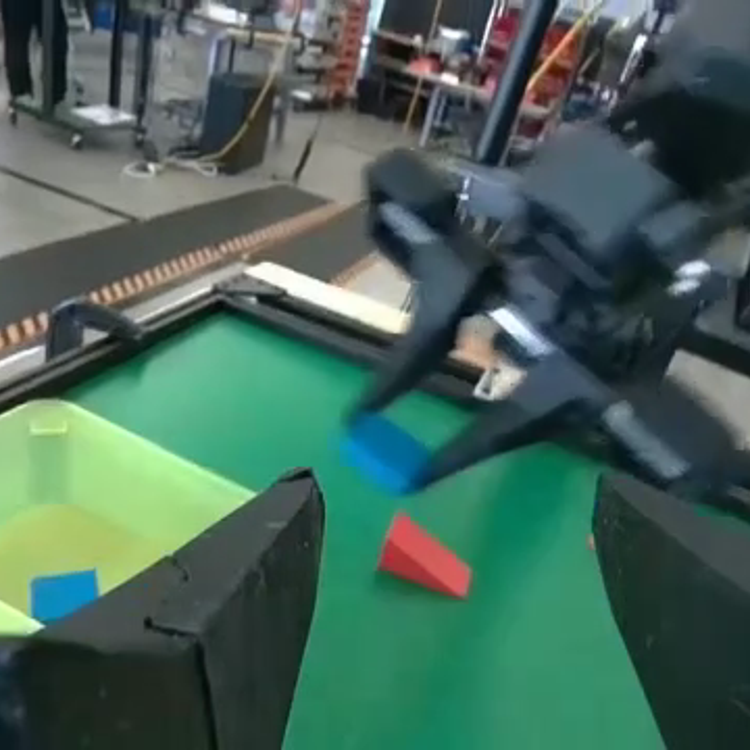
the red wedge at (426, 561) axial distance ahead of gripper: 26.7 centimetres
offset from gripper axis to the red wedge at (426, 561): right 0.5 centimetres; down 19.8 centimetres
